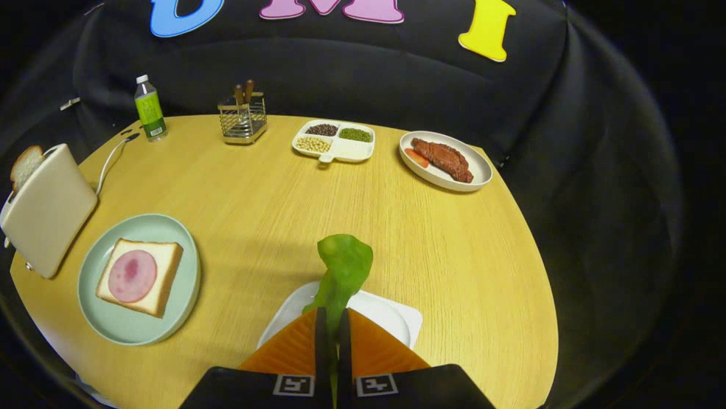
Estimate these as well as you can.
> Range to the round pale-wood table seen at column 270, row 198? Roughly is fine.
35 cm, roughly.
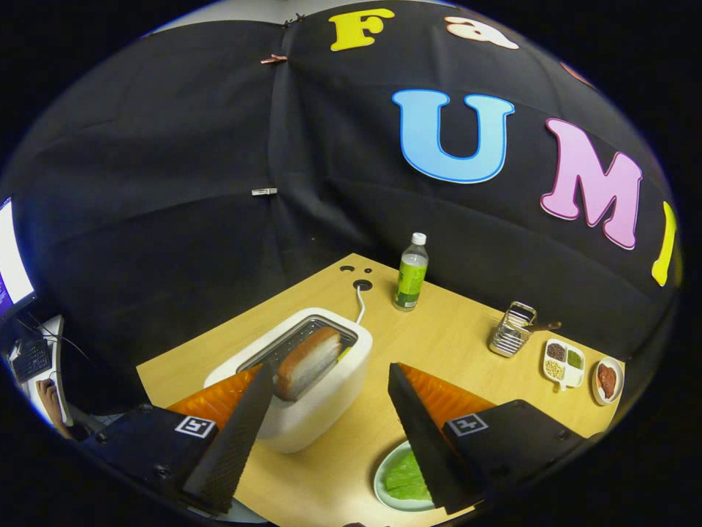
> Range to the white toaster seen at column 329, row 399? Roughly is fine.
22 cm, roughly.
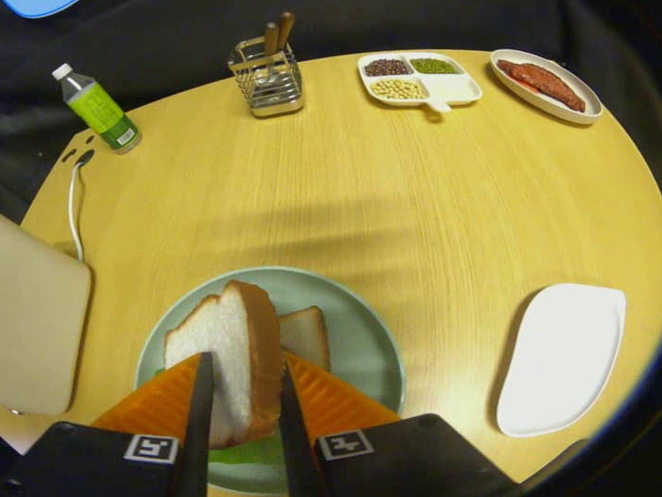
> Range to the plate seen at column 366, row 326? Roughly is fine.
21 cm, roughly.
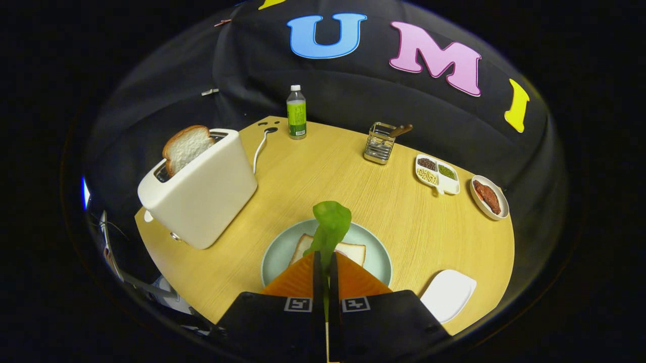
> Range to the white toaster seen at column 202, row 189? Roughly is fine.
20 cm, roughly.
